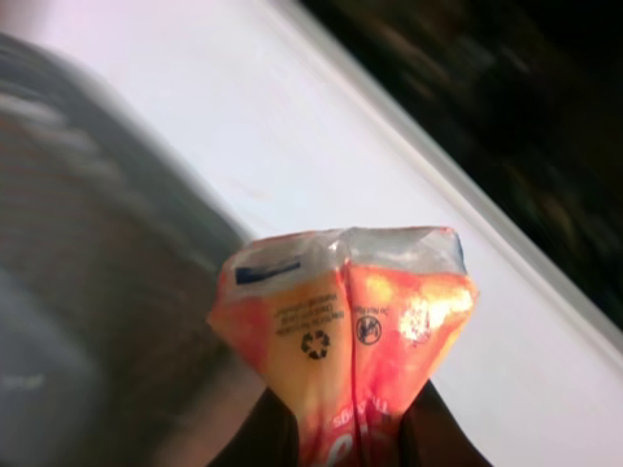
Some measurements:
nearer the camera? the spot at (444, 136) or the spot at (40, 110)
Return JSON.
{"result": "spot at (40, 110)"}
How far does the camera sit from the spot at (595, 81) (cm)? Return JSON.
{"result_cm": 51.3}
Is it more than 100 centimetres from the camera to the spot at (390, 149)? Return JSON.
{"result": false}
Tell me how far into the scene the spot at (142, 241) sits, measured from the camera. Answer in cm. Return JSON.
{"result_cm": 45.0}
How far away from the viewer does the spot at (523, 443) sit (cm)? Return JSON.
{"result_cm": 62.0}
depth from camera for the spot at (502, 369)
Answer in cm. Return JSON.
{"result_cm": 58.1}
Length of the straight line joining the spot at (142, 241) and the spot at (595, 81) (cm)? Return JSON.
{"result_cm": 58.0}
